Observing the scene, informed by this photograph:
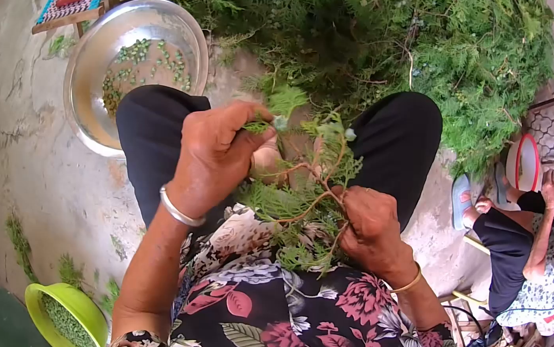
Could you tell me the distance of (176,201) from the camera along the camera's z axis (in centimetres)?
21.1

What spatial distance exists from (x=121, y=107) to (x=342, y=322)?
454 millimetres

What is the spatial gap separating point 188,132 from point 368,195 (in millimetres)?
195

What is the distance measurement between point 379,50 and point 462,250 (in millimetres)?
964

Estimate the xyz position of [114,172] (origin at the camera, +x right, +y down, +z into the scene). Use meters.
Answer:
(-0.541, 0.004, 0.679)

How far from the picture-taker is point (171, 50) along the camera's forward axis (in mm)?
653

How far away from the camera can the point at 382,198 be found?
253 mm

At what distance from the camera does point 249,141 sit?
21.9 centimetres

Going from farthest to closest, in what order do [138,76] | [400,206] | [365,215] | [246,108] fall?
[138,76] > [400,206] > [365,215] > [246,108]

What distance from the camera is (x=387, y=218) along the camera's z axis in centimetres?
22.8

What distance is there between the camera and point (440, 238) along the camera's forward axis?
830 mm

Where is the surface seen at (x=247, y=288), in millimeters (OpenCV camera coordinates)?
(-28, 114, 221)

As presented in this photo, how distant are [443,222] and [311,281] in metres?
0.895

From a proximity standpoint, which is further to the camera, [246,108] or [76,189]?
[76,189]

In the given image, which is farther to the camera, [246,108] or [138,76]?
[138,76]

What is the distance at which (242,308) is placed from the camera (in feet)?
0.653

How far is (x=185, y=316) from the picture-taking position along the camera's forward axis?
0.684 feet

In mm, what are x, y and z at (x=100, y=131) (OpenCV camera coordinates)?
(-529, -121, 578)

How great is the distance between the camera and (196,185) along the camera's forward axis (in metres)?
0.201

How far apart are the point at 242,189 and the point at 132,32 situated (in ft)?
2.412

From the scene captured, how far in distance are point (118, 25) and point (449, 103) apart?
112.9 cm

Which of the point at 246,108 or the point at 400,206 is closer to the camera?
the point at 246,108

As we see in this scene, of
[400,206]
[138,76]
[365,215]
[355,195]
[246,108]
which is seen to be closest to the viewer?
[246,108]
